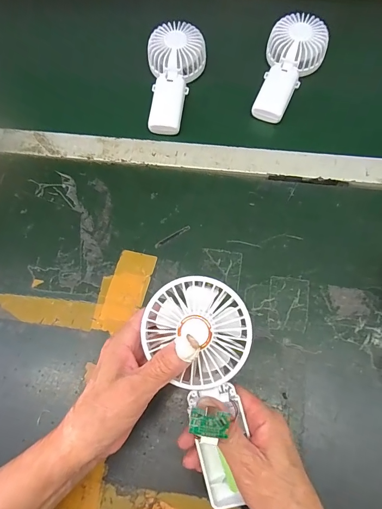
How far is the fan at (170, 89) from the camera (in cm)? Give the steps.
Opposite edges: (176, 21), (176, 135)
Actual span ≈ 16.5 cm
Span in pixels = 135 - 21 = 114 px
Focal length ≈ 330 px
Depth = focal length · actual span / span in pixels = 330 · 16.5 / 114 = 47.8 cm
